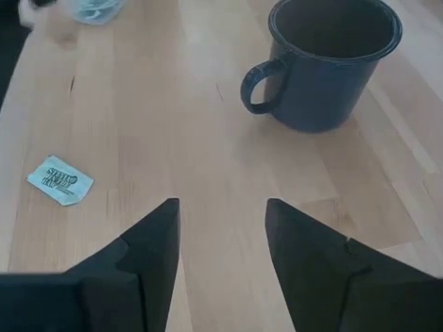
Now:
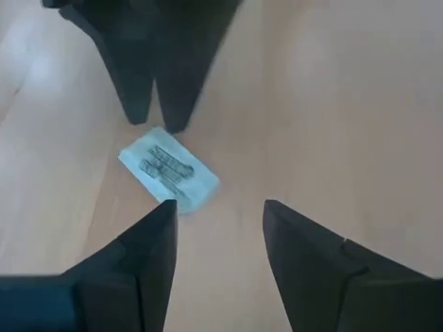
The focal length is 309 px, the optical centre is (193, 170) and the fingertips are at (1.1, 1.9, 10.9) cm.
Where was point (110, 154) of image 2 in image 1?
[21, 178]
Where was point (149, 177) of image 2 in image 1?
[49, 187]
